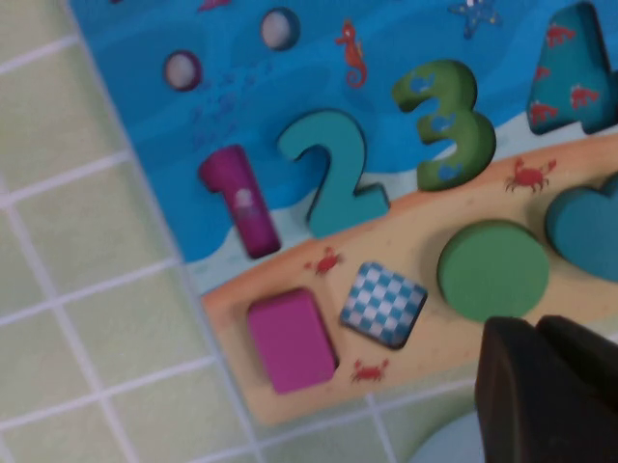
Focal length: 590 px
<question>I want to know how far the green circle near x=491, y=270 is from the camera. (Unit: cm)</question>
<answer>I'd say 19.2 cm.</answer>
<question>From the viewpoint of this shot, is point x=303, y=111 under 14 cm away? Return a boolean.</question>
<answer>False</answer>
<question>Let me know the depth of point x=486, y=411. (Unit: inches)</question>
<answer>Roughly 4.4 in.</answer>
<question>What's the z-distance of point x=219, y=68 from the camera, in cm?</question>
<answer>That's 18.8 cm.</answer>
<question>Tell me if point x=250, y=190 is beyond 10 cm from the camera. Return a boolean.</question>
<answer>True</answer>
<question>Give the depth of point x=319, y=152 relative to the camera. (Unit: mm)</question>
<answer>Its depth is about 190 mm.</answer>
